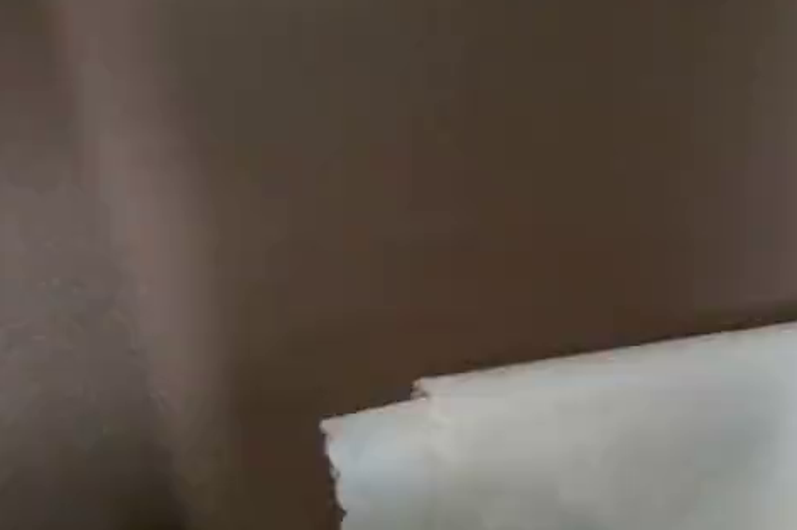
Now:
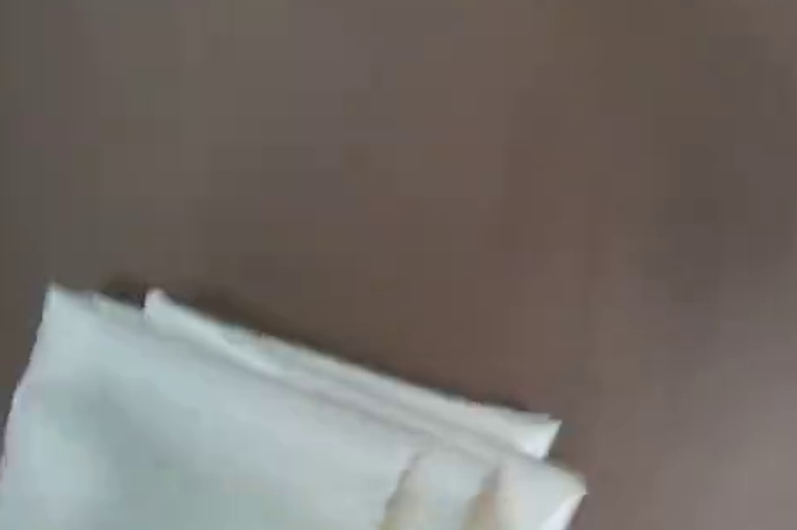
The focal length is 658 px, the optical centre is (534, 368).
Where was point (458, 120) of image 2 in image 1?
out of view
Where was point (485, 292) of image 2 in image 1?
out of view
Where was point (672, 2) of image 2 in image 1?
out of view
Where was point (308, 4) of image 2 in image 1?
out of view
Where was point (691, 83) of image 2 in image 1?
out of view
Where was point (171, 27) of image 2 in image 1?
out of view
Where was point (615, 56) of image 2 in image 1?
out of view
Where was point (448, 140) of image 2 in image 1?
out of view
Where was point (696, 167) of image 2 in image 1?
out of view
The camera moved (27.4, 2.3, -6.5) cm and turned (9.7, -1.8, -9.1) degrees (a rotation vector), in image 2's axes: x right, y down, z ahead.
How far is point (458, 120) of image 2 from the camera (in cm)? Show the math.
In image 1: out of view, so can't triangulate
Depth by eye ~ 28.2 cm
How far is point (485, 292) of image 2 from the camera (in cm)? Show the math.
In image 1: out of view, so can't triangulate
Depth by eye ~ 29.2 cm
